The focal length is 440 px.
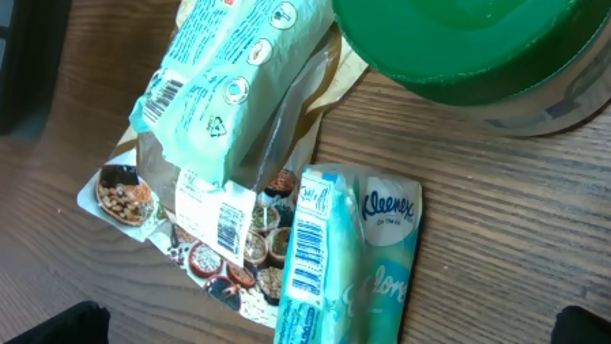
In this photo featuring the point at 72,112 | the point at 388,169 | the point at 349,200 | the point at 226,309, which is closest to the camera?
the point at 349,200

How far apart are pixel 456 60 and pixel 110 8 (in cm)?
35.9

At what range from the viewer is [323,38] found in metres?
0.201

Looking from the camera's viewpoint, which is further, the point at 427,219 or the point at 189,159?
the point at 189,159

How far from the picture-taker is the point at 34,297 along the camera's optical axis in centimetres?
42.6

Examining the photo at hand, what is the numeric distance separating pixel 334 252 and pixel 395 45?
0.074 metres

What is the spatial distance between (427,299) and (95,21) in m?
0.360

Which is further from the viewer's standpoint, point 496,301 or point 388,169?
point 388,169

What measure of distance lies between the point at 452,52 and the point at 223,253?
0.161 meters

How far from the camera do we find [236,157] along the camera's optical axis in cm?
19.1

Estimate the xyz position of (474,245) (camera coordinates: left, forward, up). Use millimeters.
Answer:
(-66, 167, -29)

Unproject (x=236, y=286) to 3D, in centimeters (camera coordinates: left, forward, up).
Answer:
(3.4, 22.5, -5.7)

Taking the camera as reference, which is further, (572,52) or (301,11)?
(301,11)

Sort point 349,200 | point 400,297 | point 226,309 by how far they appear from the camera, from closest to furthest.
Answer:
point 349,200 < point 400,297 < point 226,309

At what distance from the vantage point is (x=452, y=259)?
0.567ft

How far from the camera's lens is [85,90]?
39.2 centimetres

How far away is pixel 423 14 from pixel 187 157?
0.138 meters

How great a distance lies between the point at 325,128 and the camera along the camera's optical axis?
0.718 ft

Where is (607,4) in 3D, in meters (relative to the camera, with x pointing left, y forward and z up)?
(-0.062, 0.084, 0.034)

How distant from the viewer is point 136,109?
226 millimetres

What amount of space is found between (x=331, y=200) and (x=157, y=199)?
0.483 ft

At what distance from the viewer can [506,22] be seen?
85 millimetres

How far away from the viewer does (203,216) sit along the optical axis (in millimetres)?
221
